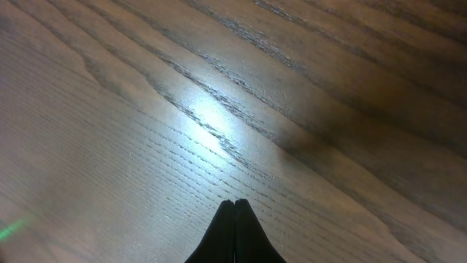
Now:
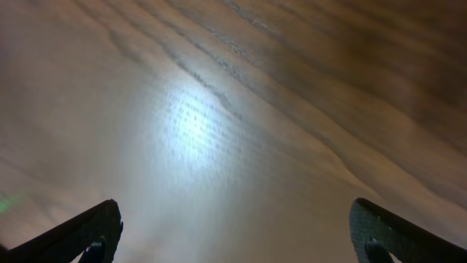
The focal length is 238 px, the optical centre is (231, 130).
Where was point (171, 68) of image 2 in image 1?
[158, 102]
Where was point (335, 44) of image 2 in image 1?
[378, 73]
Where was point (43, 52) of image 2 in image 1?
[20, 83]
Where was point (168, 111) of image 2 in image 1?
[159, 152]
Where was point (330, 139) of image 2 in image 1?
[370, 197]
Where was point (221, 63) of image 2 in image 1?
[218, 98]
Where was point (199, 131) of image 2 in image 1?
[196, 176]
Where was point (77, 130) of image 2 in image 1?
[64, 167]
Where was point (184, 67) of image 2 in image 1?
[174, 102]
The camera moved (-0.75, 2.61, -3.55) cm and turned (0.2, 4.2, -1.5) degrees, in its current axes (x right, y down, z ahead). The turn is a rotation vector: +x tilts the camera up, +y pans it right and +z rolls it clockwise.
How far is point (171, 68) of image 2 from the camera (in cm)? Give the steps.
In image 1: (158, 102)
Lens distortion: small
Without the rotation = (158, 102) rotated by (-0.2, -4.2, 1.5) degrees = (139, 100)
Shift in x = 139 - 171 = -32 px
Pixels from centre = 139 - 231 = -92 px
Depth = (focal length × move right - pixels from centre × move ahead) / shift = (238 × (-0.75) - (-92) × (-3.55)) / (-32) = (-178.5 - 326.6) / (-32) = -505.1 / (-32) = 15.8 cm
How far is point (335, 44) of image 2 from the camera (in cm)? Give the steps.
In image 1: (378, 73)
Lens distortion: small
Without the rotation = (378, 73) rotated by (-0.2, -4.2, 1.5) degrees = (356, 80)
Shift in y = 80 - 44 = 36 px
Pixels from centre = 80 - 130 = -50 px
Depth = (focal length × move down - pixels from centre × move ahead) / shift = (238 × 2.61 - (-50) × (-3.55)) / 36 = (621.18 - 177.5) / 36 = 443.68 / 36 = 12.3 cm
